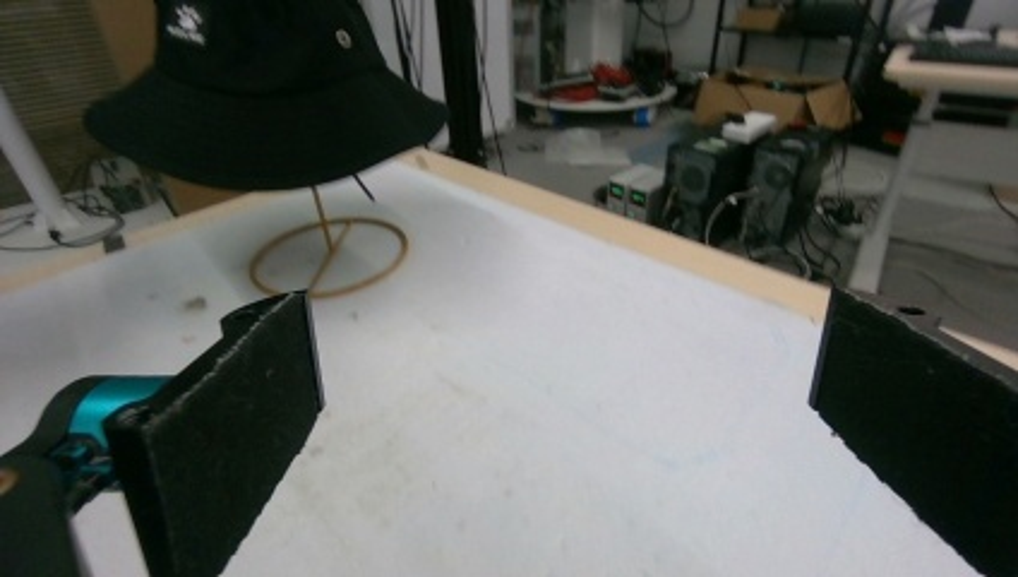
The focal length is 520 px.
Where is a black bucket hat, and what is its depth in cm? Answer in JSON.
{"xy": [270, 106], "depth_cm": 36.4}
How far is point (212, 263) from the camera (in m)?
0.543
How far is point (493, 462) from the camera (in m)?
0.318
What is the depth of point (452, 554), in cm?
27.2
